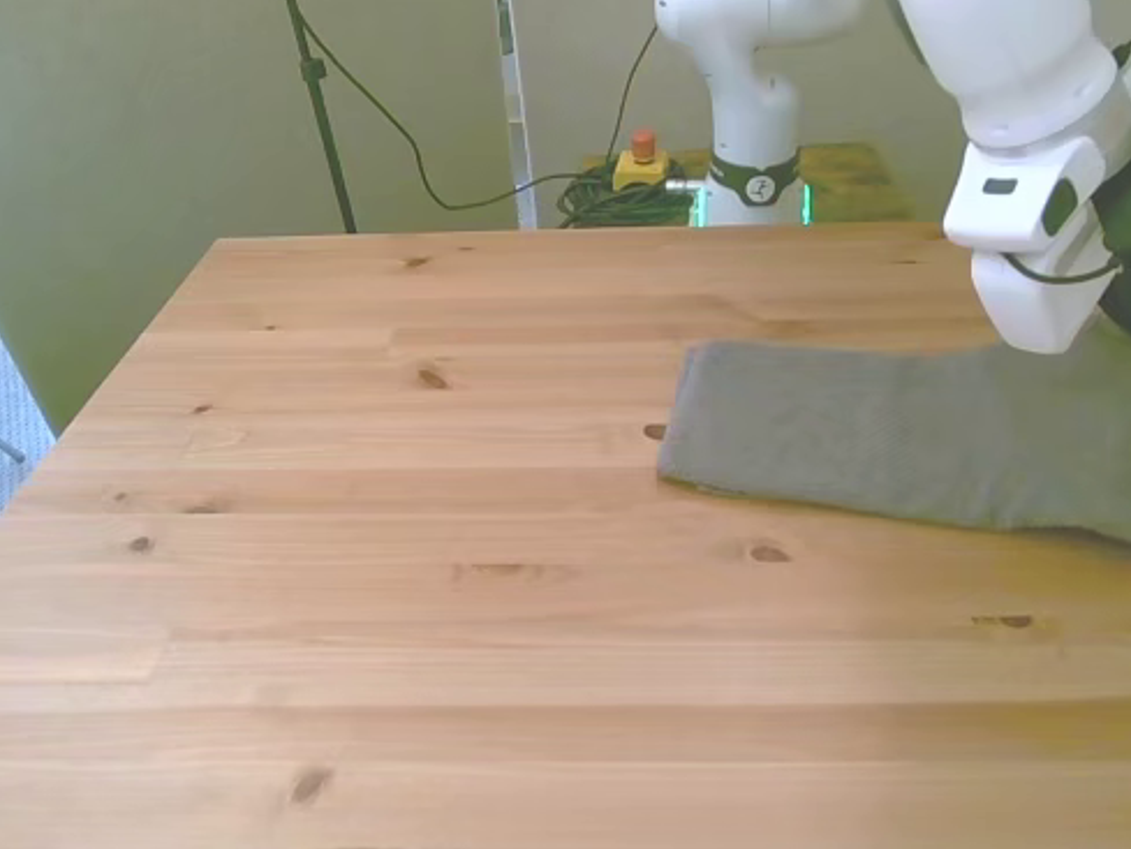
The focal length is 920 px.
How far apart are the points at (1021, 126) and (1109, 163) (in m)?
0.06
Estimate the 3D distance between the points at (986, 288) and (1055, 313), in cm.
4.2
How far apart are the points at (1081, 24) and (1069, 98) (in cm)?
3.9
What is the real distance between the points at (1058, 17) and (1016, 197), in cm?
9.9
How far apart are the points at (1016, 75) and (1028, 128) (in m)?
0.04
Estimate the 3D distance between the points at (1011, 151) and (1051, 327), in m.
0.11
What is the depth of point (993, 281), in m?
0.54
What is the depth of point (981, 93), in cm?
50.4
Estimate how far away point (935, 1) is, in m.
0.48
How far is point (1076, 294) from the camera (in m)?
0.55
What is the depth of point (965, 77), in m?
0.50
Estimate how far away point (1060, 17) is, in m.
0.47
